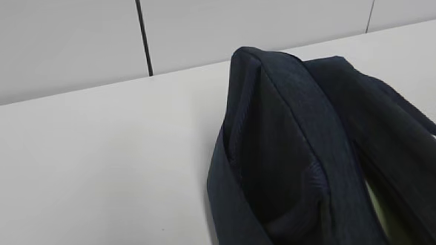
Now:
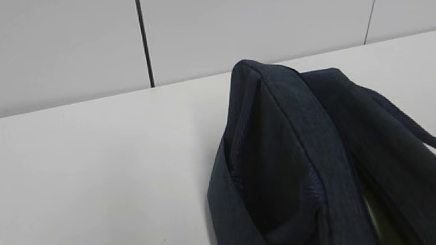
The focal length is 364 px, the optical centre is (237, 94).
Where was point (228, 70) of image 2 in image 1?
[227, 59]
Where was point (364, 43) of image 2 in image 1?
[366, 31]
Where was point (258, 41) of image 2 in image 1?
[258, 29]
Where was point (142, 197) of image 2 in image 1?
[140, 187]
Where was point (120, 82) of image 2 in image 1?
[117, 71]
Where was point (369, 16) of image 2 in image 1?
[371, 4]
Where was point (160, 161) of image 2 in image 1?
[158, 151]
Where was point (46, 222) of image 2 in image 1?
[42, 212]
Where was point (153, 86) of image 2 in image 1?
[151, 74]
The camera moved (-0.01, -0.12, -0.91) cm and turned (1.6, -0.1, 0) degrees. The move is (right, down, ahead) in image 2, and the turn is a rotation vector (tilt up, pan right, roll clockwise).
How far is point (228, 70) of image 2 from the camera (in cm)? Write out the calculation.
Match in image 1: (227, 59)
Lens distortion: small
With the camera's turn undone = (227, 59) rotated by (-1.6, 0.1, 0) degrees = (228, 69)
Disparity in y = 69 - 70 = -1 px, too small to triangulate
Depth ≈ 60.0 cm
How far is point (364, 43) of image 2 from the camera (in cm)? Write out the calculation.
Match in image 1: (366, 31)
Lens distortion: small
With the camera's turn undone = (366, 31) rotated by (-1.6, 0.1, 0) degrees = (366, 41)
Disparity in x = 366 - 364 = 2 px, too small to triangulate
Depth ≈ 67.1 cm
